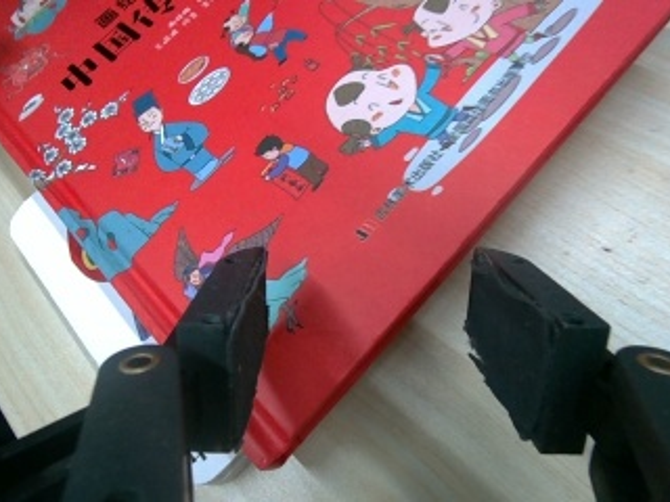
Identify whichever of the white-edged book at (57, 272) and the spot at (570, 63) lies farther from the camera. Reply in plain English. The white-edged book at (57, 272) is farther.
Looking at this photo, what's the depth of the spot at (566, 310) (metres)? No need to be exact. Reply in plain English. Maybe 0.07 m.
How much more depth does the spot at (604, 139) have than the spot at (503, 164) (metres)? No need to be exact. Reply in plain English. Roughly 0.04 m.
